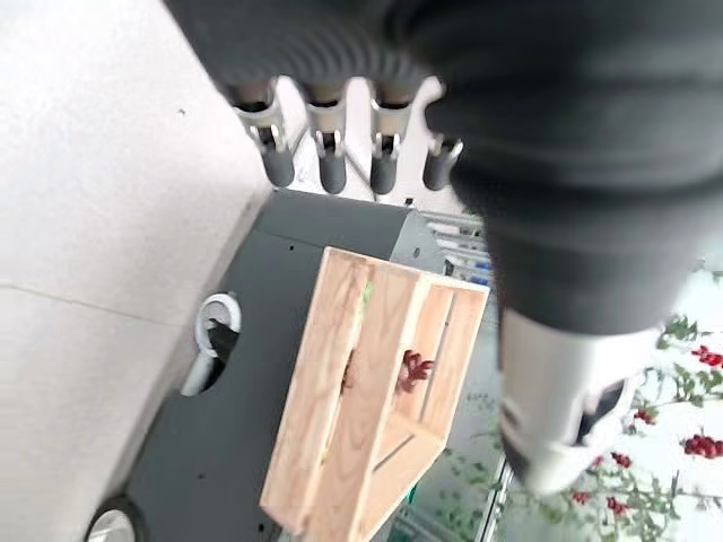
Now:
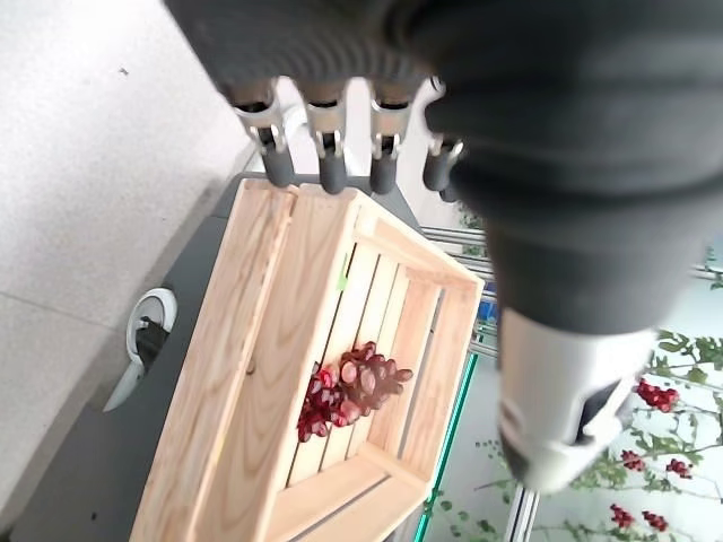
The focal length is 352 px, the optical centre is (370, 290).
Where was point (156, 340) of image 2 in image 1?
[225, 338]
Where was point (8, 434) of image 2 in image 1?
[114, 415]
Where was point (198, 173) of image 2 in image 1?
[241, 190]
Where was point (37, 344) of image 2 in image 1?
[131, 346]
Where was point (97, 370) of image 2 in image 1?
[175, 361]
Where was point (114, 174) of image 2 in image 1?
[178, 201]
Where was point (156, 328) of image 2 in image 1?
[224, 328]
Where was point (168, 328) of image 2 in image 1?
[236, 328]
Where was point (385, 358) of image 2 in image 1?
[413, 352]
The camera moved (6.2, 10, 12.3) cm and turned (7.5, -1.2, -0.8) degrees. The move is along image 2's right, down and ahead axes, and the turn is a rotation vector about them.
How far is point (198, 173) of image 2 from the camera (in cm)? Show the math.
Match in image 1: (241, 190)
Lens distortion: small
With the camera's turn undone = (241, 190) rotated by (-7.5, 1.2, 0.8) degrees = (254, 237)
Parallax in y = 237 - 173 = 64 px
Pixels from centre = 237 - 290 = -53 px
Depth = (focal length * move down - pixels from centre * move ahead) / parallax = (352 * 10 - (-53) * 12.3) / 64 = (3520 - (-651.9)) / 64 = 4171.9 / 64 = 65.2 cm
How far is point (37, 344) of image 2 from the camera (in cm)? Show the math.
Match in image 1: (131, 346)
Lens distortion: small
With the camera's turn undone = (131, 346) rotated by (-7.5, 1.2, 0.8) degrees = (134, 390)
Parallax in x = 134 - 37 = 97 px
Pixels from centre = 134 - 370 = -236 px
Depth = (focal length * move right - pixels from centre * move ahead) / parallax = (352 * 6.2 - (-236) * 12.3) / 97 = (2182.4 - (-2902.8)) / 97 = 5085.2 / 97 = 52.4 cm
